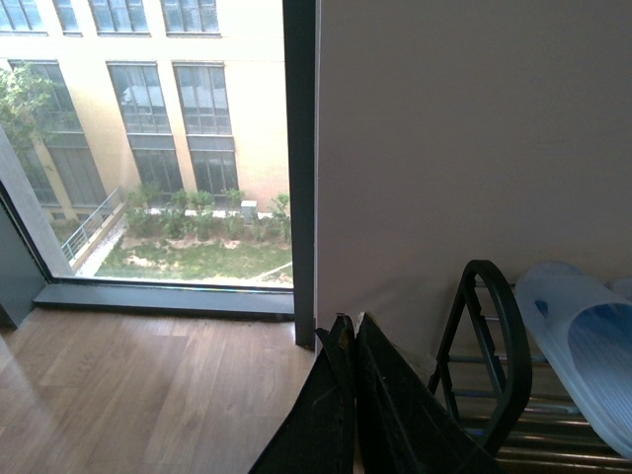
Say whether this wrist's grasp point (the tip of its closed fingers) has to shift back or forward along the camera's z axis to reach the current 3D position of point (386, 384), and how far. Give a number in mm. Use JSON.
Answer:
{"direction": "back", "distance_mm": 31}

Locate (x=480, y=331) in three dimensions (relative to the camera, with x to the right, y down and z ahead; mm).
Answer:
(178, 96, 425)

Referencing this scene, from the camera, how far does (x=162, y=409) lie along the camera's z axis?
85.4cm

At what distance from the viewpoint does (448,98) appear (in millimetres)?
394

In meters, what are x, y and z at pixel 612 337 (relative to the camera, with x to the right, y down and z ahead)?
(0.309, 0.098, 0.405)

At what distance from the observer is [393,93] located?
1.293 feet

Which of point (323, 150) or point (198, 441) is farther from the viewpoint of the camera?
point (198, 441)

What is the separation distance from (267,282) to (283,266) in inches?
3.24

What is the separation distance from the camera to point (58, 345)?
987 mm

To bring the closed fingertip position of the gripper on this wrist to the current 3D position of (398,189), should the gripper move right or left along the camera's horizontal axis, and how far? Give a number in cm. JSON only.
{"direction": "right", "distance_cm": 8.7}

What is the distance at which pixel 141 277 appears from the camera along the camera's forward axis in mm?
1095

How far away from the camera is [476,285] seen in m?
0.48

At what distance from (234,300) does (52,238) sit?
51.0cm

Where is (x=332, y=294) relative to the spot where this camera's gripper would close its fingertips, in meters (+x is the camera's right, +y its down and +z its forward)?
(0.015, 0.053, 0.466)

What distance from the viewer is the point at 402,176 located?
0.45 metres

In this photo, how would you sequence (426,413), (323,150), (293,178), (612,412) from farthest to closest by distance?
(293,178)
(323,150)
(612,412)
(426,413)

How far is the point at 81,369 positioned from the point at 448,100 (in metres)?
0.98

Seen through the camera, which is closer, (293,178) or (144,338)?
(293,178)

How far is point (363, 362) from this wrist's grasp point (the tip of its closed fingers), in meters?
0.02

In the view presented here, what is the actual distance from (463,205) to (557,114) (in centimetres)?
13.2

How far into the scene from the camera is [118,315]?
107.8cm

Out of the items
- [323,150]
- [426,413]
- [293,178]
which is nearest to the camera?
[426,413]

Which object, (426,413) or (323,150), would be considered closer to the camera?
(426,413)

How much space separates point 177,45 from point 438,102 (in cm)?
49.8

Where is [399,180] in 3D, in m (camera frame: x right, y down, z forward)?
(0.096, -0.072, 0.453)

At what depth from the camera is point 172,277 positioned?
108.3 cm

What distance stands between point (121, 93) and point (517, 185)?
71.8cm
